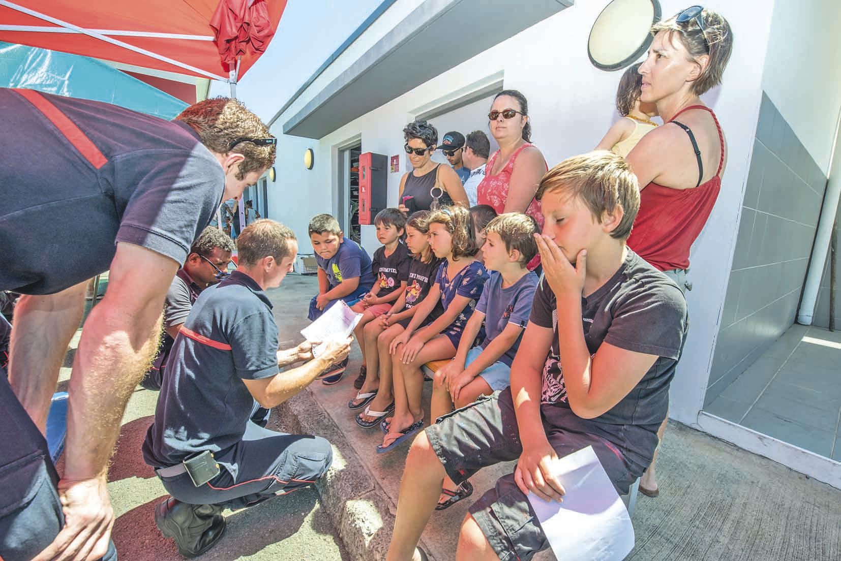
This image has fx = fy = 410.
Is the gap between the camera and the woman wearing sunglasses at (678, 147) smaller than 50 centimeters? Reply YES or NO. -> NO.
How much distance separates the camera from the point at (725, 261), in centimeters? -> 170.7 centimeters.
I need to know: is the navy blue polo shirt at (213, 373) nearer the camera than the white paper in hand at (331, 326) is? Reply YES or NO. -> YES.
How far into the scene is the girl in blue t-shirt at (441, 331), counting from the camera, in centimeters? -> 178.9 centimeters.
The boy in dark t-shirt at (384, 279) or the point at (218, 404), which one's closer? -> The point at (218, 404).
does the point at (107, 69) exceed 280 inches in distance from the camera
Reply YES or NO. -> NO.
